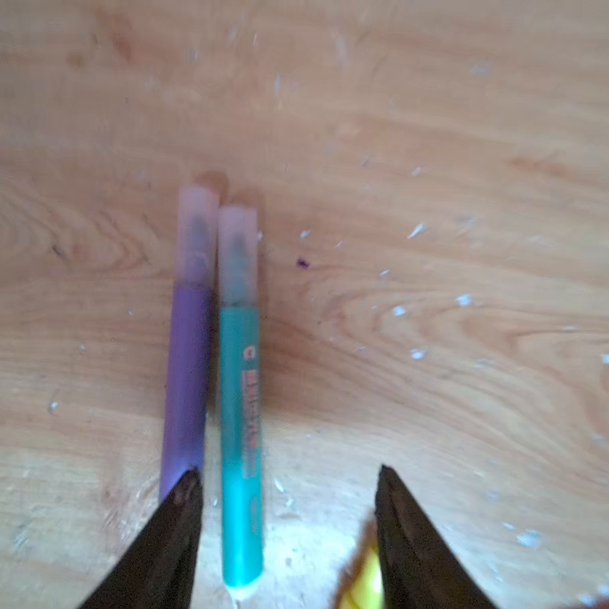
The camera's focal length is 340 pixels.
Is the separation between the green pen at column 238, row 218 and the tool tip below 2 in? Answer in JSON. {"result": false}
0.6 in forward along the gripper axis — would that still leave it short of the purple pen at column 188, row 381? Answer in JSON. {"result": true}
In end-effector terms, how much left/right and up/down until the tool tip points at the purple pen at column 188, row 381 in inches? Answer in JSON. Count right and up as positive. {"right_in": -1.3, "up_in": 0.1}
